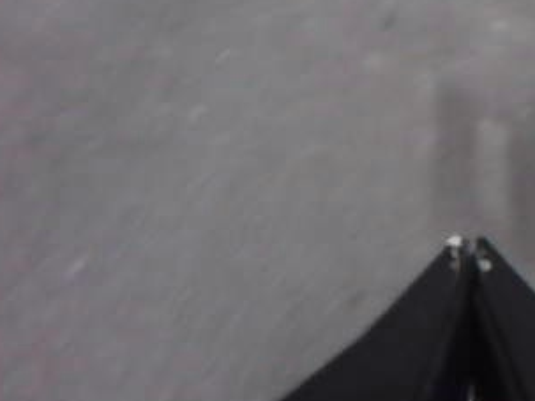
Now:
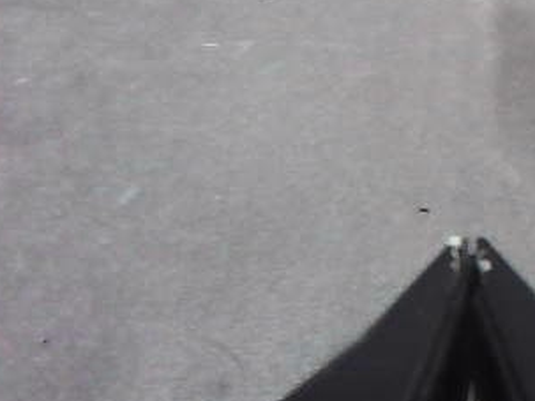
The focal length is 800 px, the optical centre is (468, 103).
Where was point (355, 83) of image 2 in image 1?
[301, 161]
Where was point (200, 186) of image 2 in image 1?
[147, 261]
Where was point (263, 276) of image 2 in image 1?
[204, 360]
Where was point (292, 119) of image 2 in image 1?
[239, 195]
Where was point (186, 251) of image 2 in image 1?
[131, 330]
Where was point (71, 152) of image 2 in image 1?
[23, 217]
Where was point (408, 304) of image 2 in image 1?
on the gripper
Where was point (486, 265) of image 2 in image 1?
on the gripper
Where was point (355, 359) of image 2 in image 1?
on the gripper
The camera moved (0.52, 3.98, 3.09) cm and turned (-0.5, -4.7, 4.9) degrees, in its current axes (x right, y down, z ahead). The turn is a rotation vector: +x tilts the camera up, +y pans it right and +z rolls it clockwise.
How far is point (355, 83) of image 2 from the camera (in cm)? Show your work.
Same point in image 1: (301, 161)
Lens distortion: small
Corrected for the turn = (301, 161) rotated by (0.5, 4.7, -4.9) degrees = (374, 164)
Disparity in y = 164 − 83 = 81 px
Pixels from centre = 164 − 103 = 61 px
Depth = (focal length × move down − pixels from centre × move ahead) ÷ disparity = (800 × 3.98 − 61 × 3.09) ÷ 81 = (3184 − 188.49) ÷ 81 = 2995.51 ÷ 81 = 37.0 cm
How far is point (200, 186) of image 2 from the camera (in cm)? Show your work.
Same point in image 1: (147, 261)
Lens distortion: small
Corrected for the turn = (147, 261) rotated by (0.5, 4.7, -4.9) degrees = (235, 273)
Disparity in y = 273 − 186 = 87 px
Pixels from centre = 273 − 103 = 170 px
Depth = (focal length × move down − pixels from centre × move ahead) ÷ disparity = (800 × 3.98 − 170 × 3.09) ÷ 87 = (3184 − 525.3) ÷ 87 = 2658.7 ÷ 87 = 30.6 cm
